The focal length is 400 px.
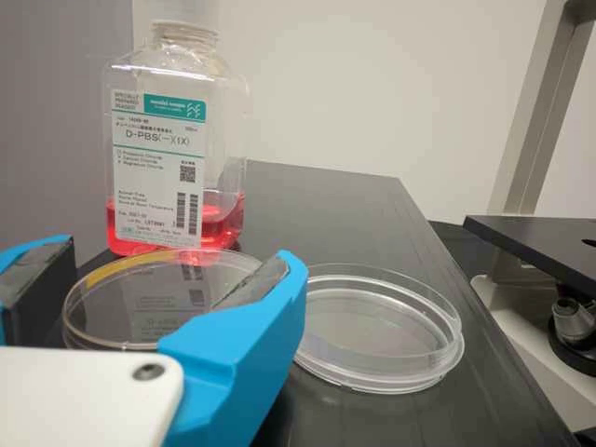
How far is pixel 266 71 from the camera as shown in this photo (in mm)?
998

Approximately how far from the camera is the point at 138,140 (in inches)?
9.29

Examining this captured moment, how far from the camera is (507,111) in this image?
0.972 m

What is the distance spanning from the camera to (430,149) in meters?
1.016

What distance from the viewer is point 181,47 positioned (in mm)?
238

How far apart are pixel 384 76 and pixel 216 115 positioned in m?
0.835

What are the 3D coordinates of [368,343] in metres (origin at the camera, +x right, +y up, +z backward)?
(0.034, -0.059, -0.198)

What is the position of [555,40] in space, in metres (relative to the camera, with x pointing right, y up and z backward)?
(0.227, 0.161, -0.363)

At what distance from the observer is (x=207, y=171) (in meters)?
0.240

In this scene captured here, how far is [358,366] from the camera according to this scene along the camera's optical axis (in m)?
0.166

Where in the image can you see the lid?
(130, 302)

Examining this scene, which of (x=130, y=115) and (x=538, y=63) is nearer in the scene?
(x=130, y=115)

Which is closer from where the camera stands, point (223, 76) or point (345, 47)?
point (223, 76)

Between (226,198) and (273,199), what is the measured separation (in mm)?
179

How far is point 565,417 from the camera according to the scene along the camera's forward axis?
0.983 feet

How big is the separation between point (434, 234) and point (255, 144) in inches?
29.49

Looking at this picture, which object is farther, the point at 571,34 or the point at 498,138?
the point at 498,138

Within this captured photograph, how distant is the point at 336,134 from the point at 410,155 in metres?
0.193
